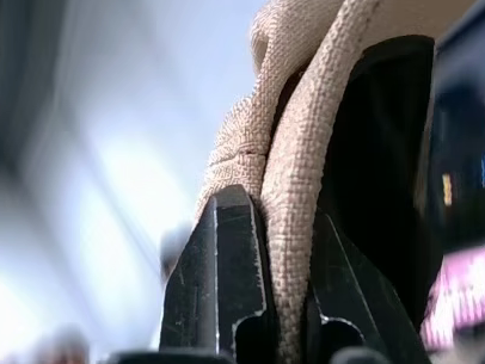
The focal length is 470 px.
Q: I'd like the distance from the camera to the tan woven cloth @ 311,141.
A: 76 mm
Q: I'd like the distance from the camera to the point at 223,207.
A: 80 mm
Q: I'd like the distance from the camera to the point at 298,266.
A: 70 mm
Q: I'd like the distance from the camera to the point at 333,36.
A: 80 mm
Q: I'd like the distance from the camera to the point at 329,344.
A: 68 mm
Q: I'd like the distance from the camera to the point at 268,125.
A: 105 mm
